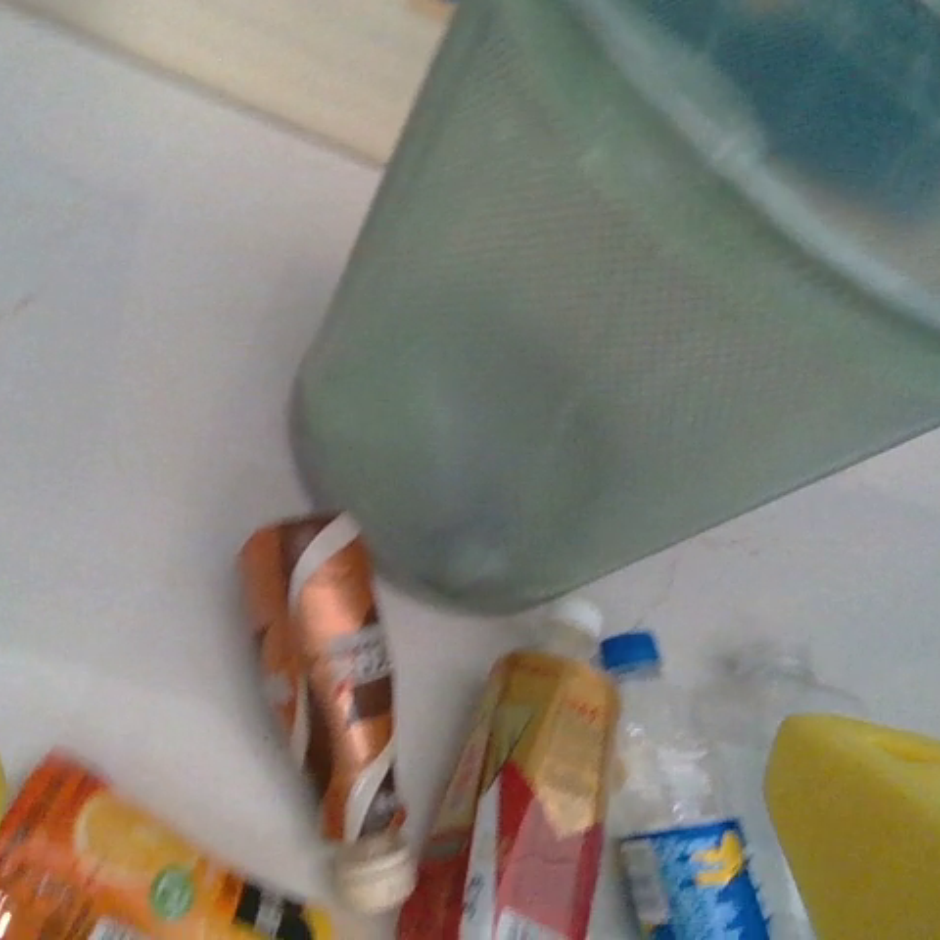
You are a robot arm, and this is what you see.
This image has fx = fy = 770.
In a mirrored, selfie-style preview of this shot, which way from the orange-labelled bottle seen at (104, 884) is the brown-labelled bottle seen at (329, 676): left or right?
left
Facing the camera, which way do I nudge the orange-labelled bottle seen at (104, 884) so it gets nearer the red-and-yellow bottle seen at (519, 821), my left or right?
left
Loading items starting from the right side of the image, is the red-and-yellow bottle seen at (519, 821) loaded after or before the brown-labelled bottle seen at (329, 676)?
before
